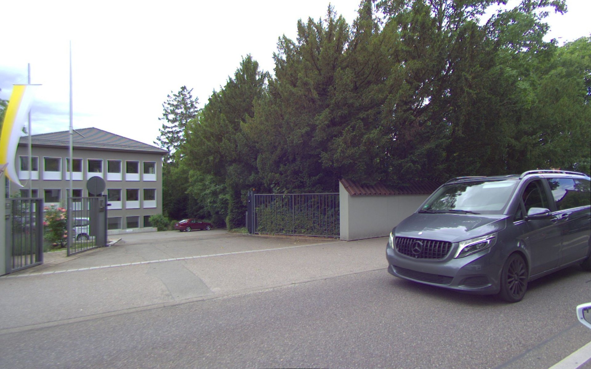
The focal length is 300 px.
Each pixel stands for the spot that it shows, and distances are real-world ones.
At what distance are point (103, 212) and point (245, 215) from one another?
232 inches

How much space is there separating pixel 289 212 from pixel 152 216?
99.9 ft

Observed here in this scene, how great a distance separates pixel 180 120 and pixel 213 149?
46.6 metres

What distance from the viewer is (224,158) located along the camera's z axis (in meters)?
17.3

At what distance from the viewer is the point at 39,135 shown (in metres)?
35.8

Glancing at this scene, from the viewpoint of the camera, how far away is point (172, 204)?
6176 centimetres

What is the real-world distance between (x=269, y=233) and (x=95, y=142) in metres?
36.2

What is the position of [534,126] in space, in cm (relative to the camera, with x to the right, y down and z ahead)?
(1492, -365, 1912)

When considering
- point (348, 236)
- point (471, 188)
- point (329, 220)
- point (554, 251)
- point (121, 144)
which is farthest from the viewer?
point (121, 144)

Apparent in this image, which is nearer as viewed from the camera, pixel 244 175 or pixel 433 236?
pixel 433 236

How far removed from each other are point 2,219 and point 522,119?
2546 cm

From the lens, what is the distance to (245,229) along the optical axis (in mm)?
13348

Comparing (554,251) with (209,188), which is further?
(209,188)

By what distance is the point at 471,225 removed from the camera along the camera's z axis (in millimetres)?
4740

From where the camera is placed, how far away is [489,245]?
4467mm

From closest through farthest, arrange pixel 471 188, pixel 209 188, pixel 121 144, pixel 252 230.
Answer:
pixel 471 188 < pixel 252 230 < pixel 209 188 < pixel 121 144

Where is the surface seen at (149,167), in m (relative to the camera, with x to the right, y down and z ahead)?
(-20.73, -2.57, 42.40)

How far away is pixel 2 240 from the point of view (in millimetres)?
6316

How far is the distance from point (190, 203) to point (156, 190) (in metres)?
16.2

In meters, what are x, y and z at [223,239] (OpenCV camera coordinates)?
(-2.58, 1.74, 10.51)

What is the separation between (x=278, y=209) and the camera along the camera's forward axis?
1208cm

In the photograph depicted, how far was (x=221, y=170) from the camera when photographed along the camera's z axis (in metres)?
15.8
